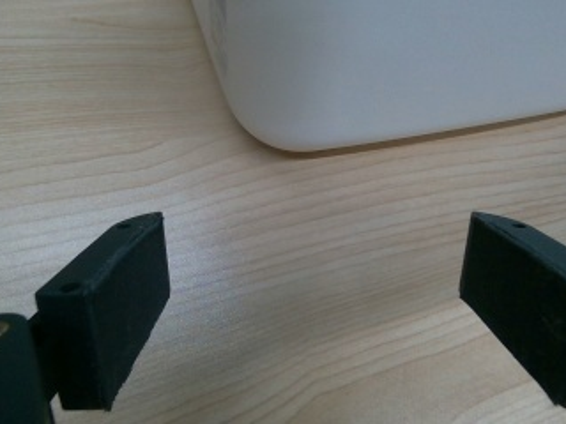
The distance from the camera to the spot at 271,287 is 148 mm.
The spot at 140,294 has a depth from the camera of 82 mm.
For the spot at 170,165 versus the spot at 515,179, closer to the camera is the spot at 170,165.
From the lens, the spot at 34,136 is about 164 mm away.
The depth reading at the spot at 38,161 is 159 mm.
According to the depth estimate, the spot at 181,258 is 148 mm from the camera.
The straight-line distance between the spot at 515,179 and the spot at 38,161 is 225 mm.
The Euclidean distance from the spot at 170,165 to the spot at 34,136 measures 60 mm.
